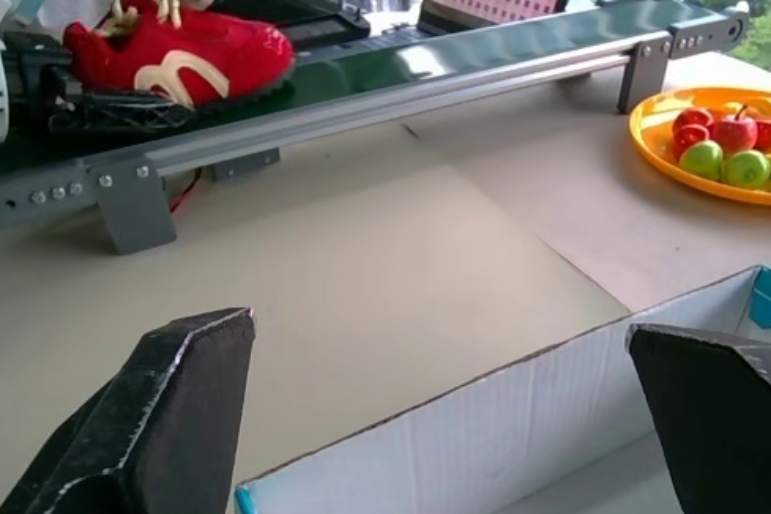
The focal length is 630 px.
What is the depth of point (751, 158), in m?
0.446
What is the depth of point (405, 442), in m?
0.217
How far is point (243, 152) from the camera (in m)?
0.431
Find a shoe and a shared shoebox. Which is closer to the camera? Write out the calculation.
Shoe: at (199, 59), depth: about 41.6 cm
Shared shoebox: at (536, 454), depth: about 25.8 cm
Depths: 25.8 < 41.6
Answer: shared shoebox
